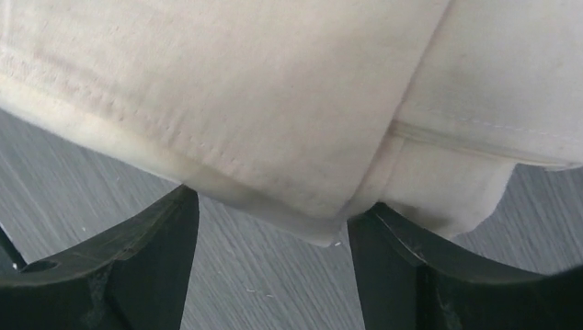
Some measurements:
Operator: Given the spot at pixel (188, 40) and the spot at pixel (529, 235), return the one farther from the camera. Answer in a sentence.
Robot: Ranking the spot at pixel (188, 40) and the spot at pixel (529, 235) by depth, the farther comes out as the spot at pixel (529, 235).
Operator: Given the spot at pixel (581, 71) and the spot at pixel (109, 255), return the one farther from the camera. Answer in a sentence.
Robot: Ranking the spot at pixel (581, 71) and the spot at pixel (109, 255) by depth, the farther comes out as the spot at pixel (581, 71).
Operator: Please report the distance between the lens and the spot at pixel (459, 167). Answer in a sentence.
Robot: Seen from the camera, the spot at pixel (459, 167) lies at a depth of 4.7 in.
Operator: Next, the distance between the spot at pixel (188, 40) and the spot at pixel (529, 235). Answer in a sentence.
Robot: The real-world distance between the spot at pixel (188, 40) and the spot at pixel (529, 235) is approximately 7.1 in.
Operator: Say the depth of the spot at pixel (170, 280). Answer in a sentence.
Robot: Seen from the camera, the spot at pixel (170, 280) lies at a depth of 4.4 in.
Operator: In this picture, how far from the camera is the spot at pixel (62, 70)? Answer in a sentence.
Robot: The camera sees the spot at pixel (62, 70) at a depth of 4.6 in.
